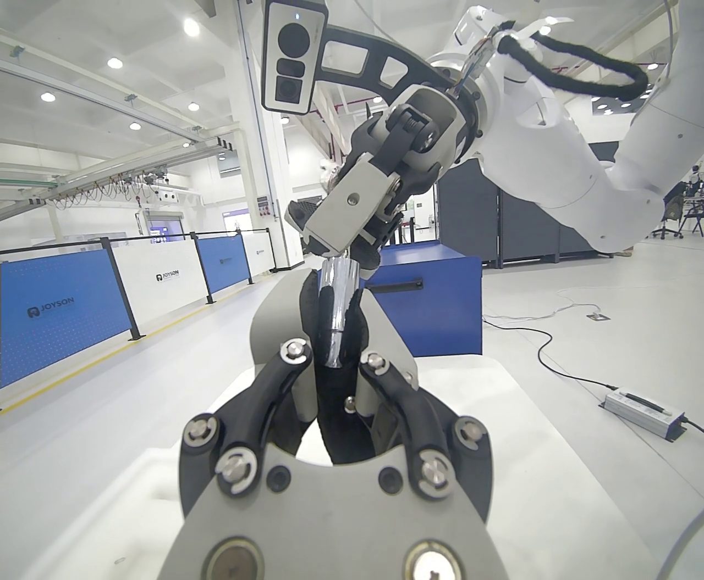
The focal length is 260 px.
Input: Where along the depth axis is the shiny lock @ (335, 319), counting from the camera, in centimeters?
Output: 12 centimeters
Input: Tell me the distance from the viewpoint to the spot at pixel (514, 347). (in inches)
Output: 69 inches
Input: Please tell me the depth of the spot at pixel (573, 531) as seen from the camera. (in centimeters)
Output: 23 centimeters
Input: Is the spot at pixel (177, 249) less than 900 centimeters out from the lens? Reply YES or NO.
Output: YES
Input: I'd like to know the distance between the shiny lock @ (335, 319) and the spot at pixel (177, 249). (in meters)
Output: 4.42 meters
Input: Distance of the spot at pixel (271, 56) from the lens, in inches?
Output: 6 inches
